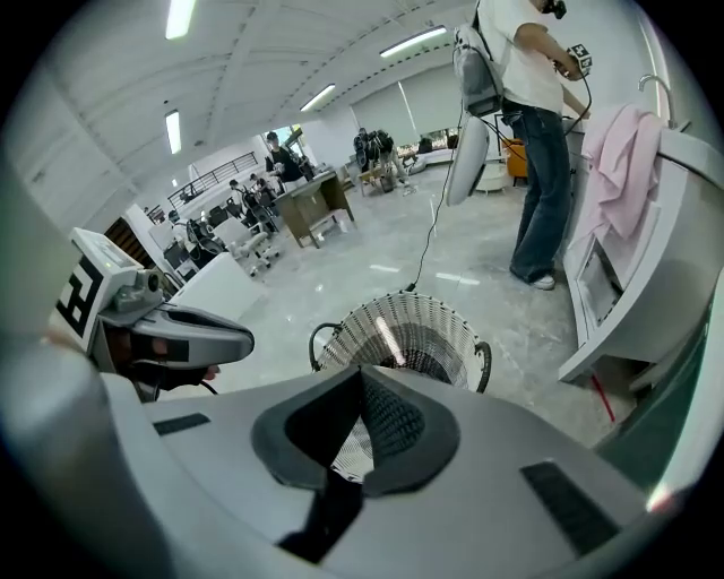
Input: Report the depth value at the point at [350, 270].
A. 57 centimeters B. 90 centimeters C. 143 centimeters
Output: C. 143 centimeters
Input: Report the depth value at the basket seen at [413, 329].
A. 31 centimeters B. 56 centimeters
Output: B. 56 centimeters
Input: Report the depth value at the point at [239, 344].
A. 21 centimeters B. 13 centimeters
Output: B. 13 centimeters
Input: Report the depth value at the point at [318, 176].
A. 185 centimeters B. 387 centimeters
Output: A. 185 centimeters
Input: Report the depth value at the point at [406, 320].
A. 160 centimeters B. 94 centimeters C. 55 centimeters
Output: C. 55 centimeters
Input: Report the depth value at the point at [368, 183].
A. 365 centimeters B. 614 centimeters
Output: A. 365 centimeters
Input: Nearer to camera: the point at [251, 303], or the point at [397, 174]?
A. the point at [397, 174] B. the point at [251, 303]
Output: B. the point at [251, 303]
